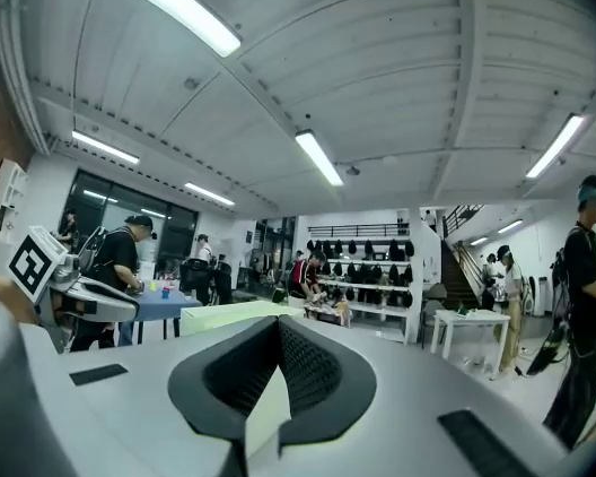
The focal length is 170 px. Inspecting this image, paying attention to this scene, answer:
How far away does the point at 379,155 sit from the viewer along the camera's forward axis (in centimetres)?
226.4

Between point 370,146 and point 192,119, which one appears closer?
point 192,119

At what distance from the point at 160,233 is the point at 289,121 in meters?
4.338

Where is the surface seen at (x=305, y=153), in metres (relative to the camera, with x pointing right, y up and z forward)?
(0.108, 1.102, 2.070)

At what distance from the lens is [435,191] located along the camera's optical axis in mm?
2675

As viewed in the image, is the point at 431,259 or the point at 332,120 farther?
the point at 431,259

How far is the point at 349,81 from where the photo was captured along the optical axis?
1.234 metres

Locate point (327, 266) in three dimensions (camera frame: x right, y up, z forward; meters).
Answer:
(0.575, -0.531, 3.258)

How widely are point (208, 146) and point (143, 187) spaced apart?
2590 mm

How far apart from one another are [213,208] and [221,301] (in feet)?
11.771

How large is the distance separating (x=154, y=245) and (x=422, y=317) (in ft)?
19.856

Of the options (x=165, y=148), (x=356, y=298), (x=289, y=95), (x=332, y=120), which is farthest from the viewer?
(x=356, y=298)

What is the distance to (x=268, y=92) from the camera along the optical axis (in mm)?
1395

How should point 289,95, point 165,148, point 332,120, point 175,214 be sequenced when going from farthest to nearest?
point 175,214 → point 165,148 → point 332,120 → point 289,95

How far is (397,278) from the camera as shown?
2.653 metres

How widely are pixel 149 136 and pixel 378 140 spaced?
3.406 m

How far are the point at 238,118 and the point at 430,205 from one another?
150.34 inches

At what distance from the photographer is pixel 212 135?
6.603 feet

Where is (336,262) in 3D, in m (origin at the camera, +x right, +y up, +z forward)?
(0.729, -0.455, 3.173)

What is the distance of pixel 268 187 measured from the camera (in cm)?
361.7

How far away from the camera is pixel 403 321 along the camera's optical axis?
9.960 feet

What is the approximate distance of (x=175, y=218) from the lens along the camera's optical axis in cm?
416.1
